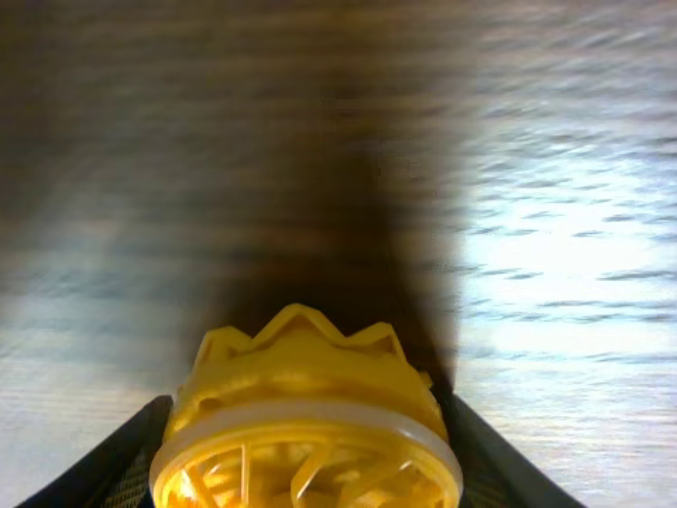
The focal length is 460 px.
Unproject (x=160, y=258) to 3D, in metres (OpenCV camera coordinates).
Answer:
(-0.032, 0.001, 0.078)

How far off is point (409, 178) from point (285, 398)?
37mm

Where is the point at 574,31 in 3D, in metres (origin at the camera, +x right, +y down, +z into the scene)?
(0.028, -0.026, 0.057)

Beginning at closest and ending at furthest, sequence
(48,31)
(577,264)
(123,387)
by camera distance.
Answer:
(48,31)
(577,264)
(123,387)

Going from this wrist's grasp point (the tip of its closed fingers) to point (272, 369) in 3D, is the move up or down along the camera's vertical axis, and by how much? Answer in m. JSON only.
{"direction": "up", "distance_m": 0.017}

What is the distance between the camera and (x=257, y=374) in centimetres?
6.7

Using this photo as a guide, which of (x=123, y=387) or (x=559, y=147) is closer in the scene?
(x=559, y=147)

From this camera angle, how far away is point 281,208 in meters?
0.072

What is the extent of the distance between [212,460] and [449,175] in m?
0.054

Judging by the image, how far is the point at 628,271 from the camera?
7.8cm

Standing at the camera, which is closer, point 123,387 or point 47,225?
point 47,225

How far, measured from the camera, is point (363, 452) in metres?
0.065

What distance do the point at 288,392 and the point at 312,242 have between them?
2.4 centimetres

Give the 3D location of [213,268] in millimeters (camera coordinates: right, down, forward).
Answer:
(-22, 3, 79)

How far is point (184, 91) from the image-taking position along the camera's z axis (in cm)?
6.0

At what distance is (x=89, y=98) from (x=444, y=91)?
0.160 ft

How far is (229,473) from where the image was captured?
0.218 feet

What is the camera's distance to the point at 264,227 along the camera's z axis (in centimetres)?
7.4

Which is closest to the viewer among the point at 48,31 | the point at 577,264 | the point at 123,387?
the point at 48,31

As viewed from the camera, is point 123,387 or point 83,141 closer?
point 83,141

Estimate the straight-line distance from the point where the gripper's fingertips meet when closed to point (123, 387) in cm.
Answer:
4.1

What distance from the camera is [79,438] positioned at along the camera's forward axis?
0.382 ft

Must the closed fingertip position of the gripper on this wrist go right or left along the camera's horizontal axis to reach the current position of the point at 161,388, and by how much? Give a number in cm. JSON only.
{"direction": "left", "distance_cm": 3.1}

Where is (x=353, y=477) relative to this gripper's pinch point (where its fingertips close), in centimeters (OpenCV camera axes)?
(1.2, -0.2, -2.7)

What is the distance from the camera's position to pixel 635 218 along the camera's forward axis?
0.072 m

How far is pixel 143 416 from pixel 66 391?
4.0 centimetres

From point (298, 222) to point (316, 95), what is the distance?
0.067ft
